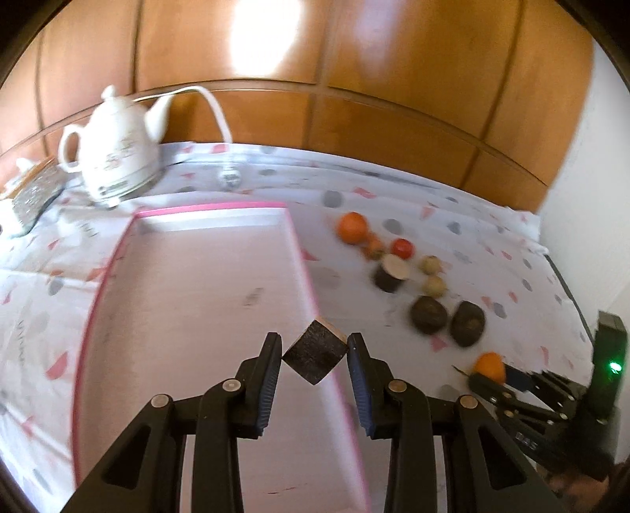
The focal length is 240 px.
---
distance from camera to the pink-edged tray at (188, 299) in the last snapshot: 19.6cm
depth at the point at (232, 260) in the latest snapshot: 23.5cm
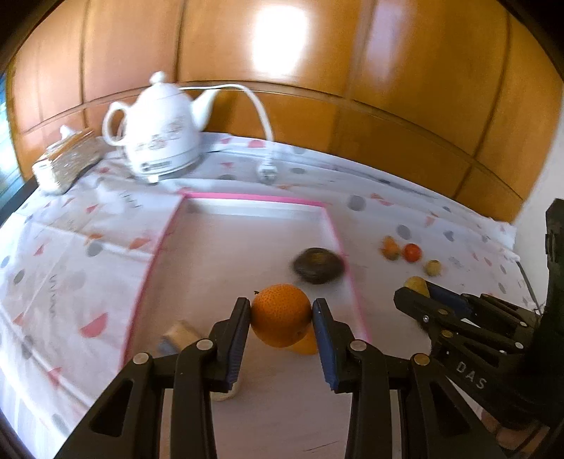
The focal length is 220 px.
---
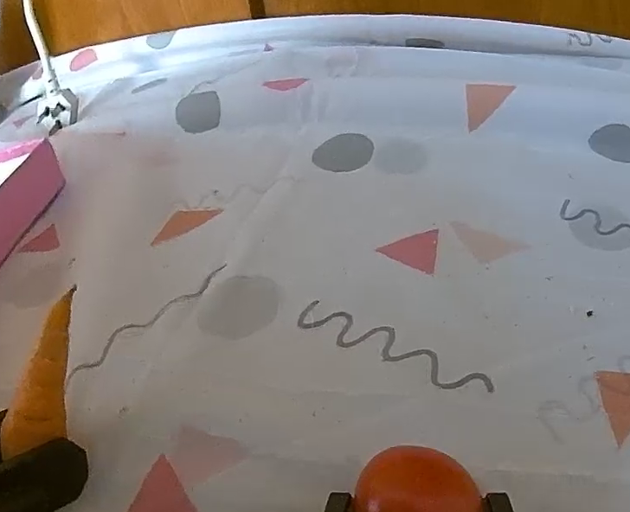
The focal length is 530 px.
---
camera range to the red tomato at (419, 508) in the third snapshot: 9.7cm
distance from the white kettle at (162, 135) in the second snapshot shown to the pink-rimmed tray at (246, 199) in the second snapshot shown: 18.9cm
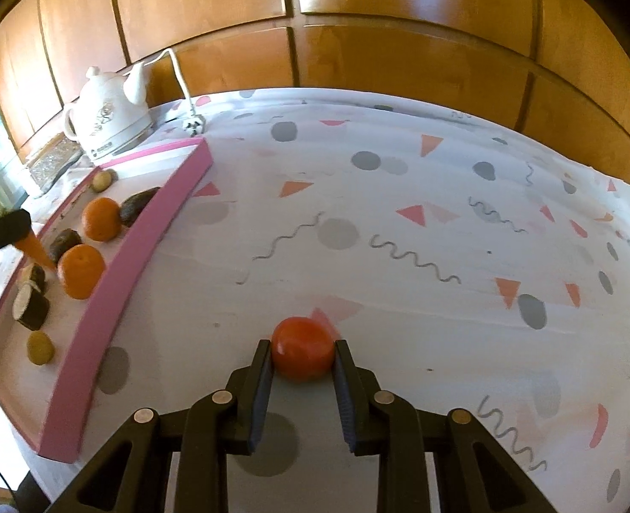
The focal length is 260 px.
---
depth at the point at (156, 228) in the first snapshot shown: 24.3cm
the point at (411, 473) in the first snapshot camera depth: 3.9cm
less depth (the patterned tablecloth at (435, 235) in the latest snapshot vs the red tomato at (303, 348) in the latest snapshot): the red tomato
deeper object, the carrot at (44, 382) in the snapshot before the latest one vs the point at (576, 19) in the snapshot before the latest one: the point at (576, 19) in the snapshot before the latest one
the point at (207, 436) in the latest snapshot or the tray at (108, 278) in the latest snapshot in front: the point at (207, 436) in the latest snapshot
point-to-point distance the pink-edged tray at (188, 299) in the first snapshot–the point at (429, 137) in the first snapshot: 52.2cm
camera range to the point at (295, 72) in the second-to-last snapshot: 35.7cm
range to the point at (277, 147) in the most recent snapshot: 26.8cm
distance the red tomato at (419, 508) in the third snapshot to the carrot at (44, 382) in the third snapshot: 10.7cm
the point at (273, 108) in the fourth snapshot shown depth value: 36.1cm
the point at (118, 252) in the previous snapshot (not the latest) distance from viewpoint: 22.6cm
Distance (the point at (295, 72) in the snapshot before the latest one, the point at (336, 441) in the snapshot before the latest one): 28.4cm
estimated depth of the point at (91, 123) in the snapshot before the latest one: 33.5cm
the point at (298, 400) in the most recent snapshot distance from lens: 10.9cm
